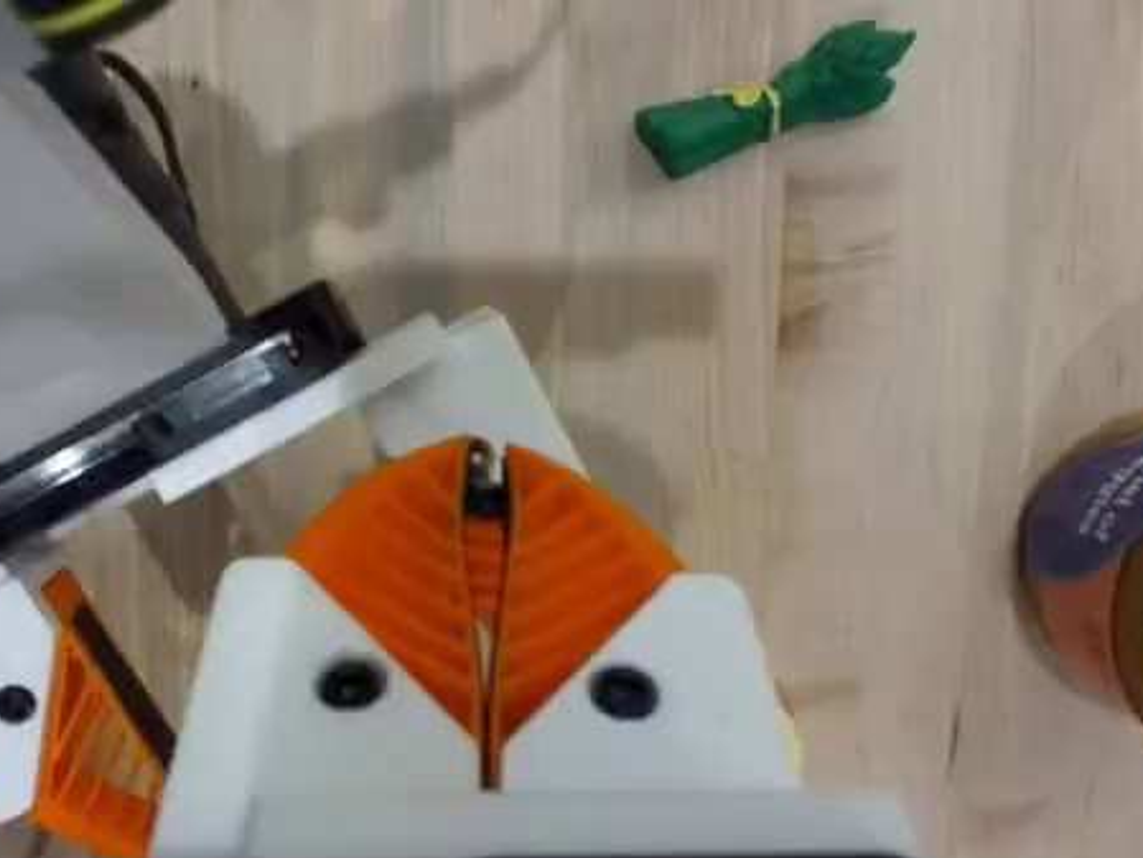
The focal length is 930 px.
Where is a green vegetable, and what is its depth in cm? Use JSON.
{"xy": [831, 87], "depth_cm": 36.1}
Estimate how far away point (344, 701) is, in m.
0.134
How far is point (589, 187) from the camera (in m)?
0.383
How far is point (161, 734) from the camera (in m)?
0.246
